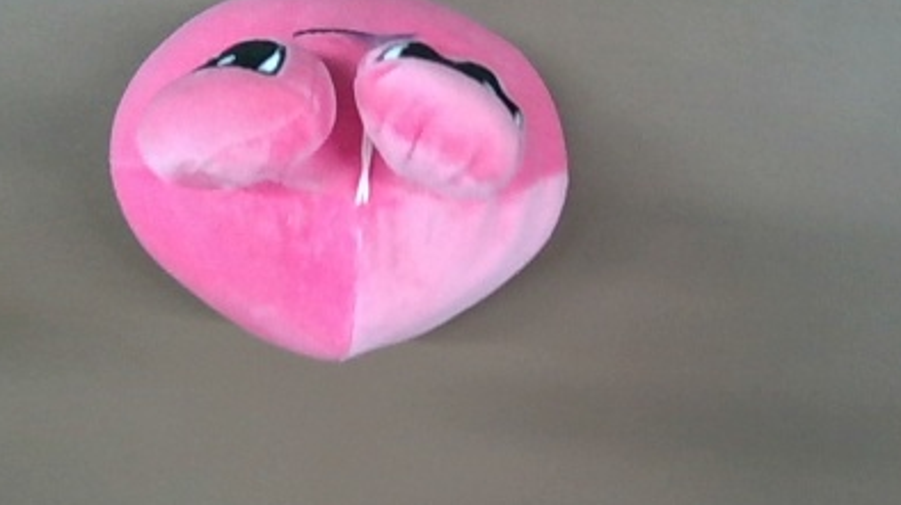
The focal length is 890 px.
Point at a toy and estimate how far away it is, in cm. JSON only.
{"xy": [341, 156], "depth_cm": 29.1}
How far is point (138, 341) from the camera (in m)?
0.47
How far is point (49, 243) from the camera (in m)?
0.45
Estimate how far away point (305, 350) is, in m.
0.35
